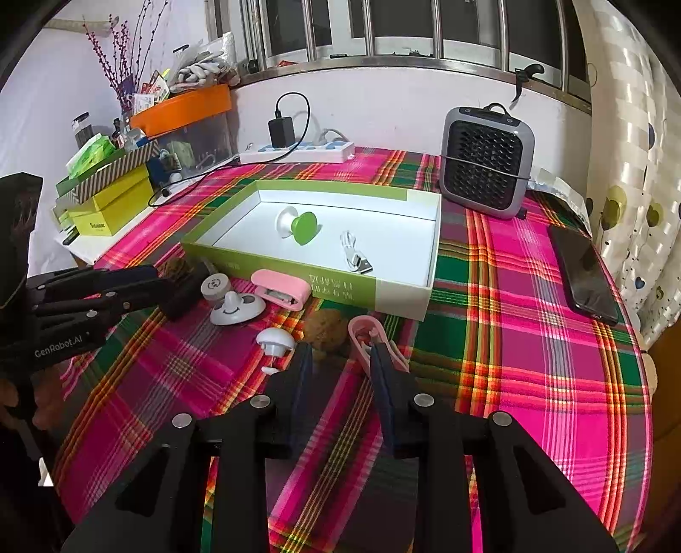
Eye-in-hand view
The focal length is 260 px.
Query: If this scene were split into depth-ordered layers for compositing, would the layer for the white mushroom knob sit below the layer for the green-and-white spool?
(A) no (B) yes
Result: A
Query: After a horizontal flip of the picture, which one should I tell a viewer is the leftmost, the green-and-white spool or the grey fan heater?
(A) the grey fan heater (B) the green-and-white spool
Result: A
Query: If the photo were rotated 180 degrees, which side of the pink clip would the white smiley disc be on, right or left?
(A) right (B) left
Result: A
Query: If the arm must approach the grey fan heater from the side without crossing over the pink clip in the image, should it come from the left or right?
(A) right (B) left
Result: A
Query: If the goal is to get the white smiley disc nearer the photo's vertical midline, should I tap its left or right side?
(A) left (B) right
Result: A
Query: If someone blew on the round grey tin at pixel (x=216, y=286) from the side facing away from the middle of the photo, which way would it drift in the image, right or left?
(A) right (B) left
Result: A
